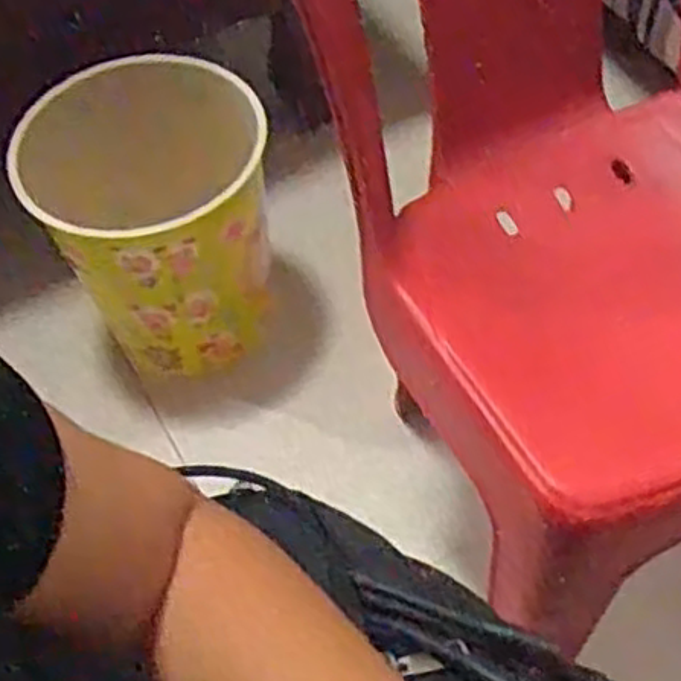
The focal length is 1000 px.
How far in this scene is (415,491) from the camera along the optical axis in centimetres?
107.9

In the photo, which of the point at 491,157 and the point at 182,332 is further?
the point at 182,332

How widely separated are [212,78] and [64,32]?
133mm

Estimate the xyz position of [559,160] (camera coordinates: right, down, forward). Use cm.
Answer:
(16.8, -13.7, 77.5)

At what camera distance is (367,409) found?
42.13 inches

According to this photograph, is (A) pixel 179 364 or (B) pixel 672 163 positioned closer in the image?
(B) pixel 672 163

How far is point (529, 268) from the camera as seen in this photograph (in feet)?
2.583

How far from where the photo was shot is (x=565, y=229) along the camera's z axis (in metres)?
0.784

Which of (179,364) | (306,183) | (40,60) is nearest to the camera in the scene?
(40,60)

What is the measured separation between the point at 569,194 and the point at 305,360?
38.1 cm

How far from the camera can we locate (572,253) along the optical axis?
78.8 centimetres

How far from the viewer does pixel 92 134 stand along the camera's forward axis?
3.159 feet

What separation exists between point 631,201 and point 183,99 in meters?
0.420

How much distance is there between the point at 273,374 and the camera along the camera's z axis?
1068 millimetres

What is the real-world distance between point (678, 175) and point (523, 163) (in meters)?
0.121

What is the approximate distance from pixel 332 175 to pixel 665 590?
22.24 inches

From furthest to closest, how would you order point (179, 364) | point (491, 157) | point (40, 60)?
point (179, 364) > point (40, 60) > point (491, 157)

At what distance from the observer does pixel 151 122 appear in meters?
0.971

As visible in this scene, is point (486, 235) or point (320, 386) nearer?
point (486, 235)

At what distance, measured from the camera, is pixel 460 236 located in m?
0.769

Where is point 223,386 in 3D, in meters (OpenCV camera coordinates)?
(-0.126, 0.049, 1.070)

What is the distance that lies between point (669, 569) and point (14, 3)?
759 mm

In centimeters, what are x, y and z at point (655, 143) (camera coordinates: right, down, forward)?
(24.0, -14.9, 76.9)
